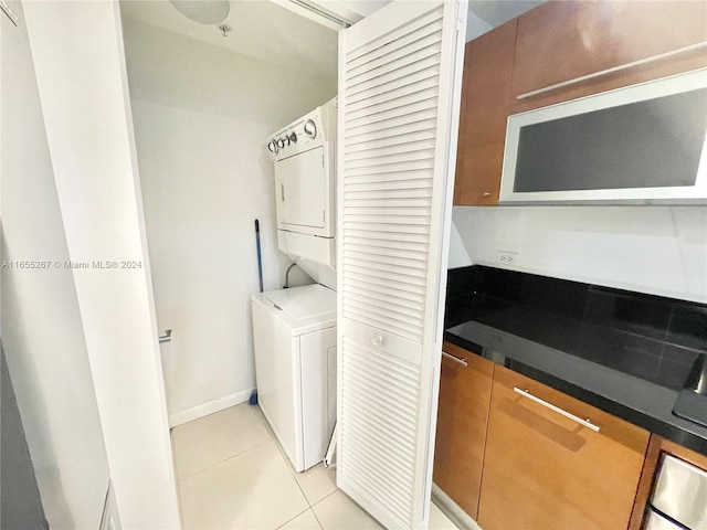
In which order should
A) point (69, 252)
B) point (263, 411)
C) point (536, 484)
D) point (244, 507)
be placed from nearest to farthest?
point (69, 252) → point (536, 484) → point (244, 507) → point (263, 411)

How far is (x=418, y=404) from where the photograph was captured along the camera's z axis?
1091 millimetres

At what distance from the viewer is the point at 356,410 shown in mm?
1343

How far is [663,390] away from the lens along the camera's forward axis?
894mm

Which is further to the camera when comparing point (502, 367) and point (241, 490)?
point (241, 490)

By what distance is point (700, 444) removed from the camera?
0.70m

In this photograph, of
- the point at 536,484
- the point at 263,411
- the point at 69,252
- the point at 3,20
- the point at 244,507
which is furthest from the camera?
the point at 263,411

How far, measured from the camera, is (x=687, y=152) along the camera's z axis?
0.86 m

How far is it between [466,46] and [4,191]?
6.03ft

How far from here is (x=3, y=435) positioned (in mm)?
494

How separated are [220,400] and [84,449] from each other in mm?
1465

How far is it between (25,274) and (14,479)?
0.42m

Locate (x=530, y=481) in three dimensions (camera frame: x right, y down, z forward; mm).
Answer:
(682, 835, 1082)

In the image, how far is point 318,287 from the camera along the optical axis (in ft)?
7.41

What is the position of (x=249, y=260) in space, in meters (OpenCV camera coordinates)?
(-0.80, -0.04, 2.16)

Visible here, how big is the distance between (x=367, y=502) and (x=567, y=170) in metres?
1.76

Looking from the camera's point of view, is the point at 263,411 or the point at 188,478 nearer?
the point at 188,478

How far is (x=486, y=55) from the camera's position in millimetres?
1360

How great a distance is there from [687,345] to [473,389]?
33.5 inches

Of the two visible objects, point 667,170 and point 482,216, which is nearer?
point 667,170

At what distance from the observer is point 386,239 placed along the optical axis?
1101 mm

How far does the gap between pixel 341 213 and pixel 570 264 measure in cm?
122

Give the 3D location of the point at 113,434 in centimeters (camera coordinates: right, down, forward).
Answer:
(-87, 62, 102)
